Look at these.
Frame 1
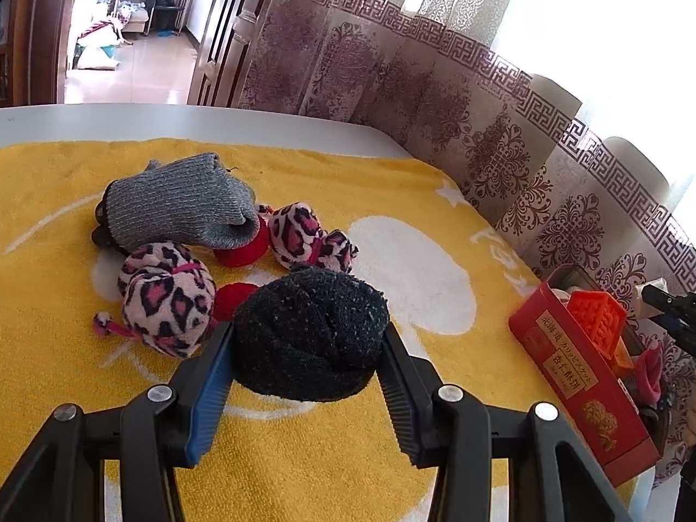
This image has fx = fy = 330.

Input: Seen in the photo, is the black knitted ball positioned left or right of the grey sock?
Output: right
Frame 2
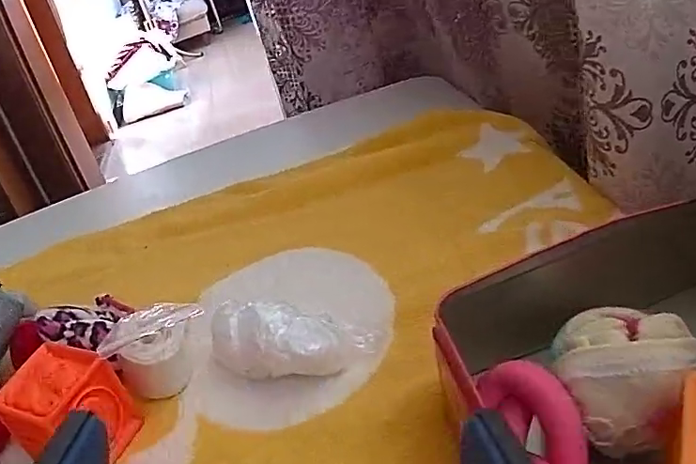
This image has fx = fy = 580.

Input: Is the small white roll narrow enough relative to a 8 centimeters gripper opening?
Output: yes
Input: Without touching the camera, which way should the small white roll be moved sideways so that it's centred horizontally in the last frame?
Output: right
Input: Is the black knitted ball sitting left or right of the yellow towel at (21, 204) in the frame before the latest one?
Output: right
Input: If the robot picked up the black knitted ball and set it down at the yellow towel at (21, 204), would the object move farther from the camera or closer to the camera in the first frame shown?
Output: farther
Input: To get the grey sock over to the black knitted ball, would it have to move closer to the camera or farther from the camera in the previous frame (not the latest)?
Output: closer
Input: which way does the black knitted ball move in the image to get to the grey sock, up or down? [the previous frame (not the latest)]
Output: up
